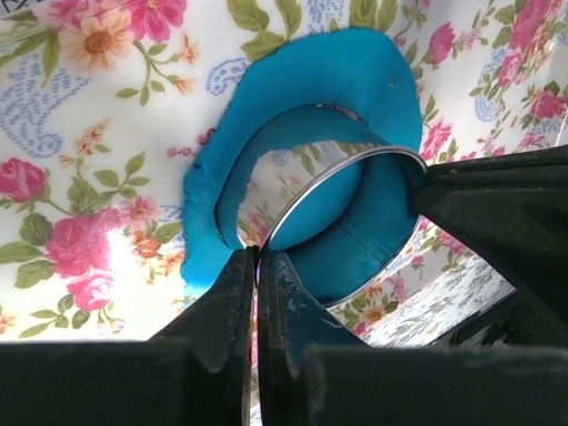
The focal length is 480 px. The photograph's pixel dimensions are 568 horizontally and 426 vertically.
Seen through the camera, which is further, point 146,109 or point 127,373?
point 146,109

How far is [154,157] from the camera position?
145 millimetres

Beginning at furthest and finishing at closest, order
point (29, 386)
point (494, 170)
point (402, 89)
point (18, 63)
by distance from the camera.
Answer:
point (402, 89) → point (494, 170) → point (18, 63) → point (29, 386)

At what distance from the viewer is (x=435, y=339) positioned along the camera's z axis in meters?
0.405

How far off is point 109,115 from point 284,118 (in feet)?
0.182

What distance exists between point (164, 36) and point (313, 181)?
0.056 metres

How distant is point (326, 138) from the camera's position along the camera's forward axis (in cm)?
14.9

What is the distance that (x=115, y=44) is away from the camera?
11.8 centimetres

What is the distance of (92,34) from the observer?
11.3 cm

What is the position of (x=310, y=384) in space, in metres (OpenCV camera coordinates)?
(0.002, 0.011, 0.033)

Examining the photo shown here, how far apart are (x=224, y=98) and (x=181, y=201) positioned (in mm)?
38

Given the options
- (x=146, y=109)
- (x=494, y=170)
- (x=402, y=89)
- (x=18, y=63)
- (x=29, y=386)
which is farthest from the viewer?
(x=402, y=89)

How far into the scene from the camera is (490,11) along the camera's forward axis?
192mm

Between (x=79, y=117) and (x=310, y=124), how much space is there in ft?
0.228

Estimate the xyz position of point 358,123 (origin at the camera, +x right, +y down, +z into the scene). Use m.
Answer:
(0.025, -0.031, 0.164)

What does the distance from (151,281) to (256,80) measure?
82 mm

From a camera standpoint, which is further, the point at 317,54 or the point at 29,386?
the point at 317,54

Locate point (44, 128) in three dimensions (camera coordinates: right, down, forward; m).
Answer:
(-0.062, -0.022, 0.121)

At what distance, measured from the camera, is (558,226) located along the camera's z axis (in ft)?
0.486

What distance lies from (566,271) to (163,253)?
5.26 inches

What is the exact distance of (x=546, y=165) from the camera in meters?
0.150

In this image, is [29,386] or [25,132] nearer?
[29,386]

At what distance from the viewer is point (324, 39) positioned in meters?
0.151
